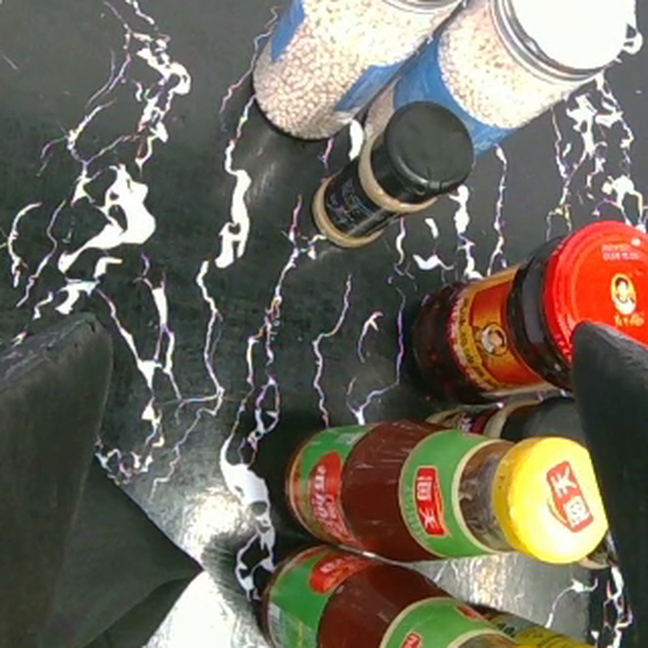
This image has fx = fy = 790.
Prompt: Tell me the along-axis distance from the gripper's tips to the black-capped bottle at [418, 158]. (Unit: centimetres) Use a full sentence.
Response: Along the gripper's pointing direction, the black-capped bottle at [418, 158] lies ahead of the fingertips by 15.3 centimetres.

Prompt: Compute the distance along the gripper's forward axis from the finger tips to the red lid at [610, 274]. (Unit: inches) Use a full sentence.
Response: Ignoring sideways offset, the red lid at [610, 274] is ahead of the fingertips along the approach axis by 4.2 inches.

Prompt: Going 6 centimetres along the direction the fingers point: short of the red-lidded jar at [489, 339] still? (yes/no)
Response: Yes

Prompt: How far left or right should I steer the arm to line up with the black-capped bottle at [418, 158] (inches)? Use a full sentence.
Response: The side offset from the fingertips to the black-capped bottle at [418, 158] works out to 1.1 inches right.

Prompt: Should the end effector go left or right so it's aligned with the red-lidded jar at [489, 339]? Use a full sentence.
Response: To line up with the red-lidded jar at [489, 339], the gripper must shift right.

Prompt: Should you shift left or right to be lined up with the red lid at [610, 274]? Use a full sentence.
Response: The red lid at [610, 274] is positioned to the gripper's right.

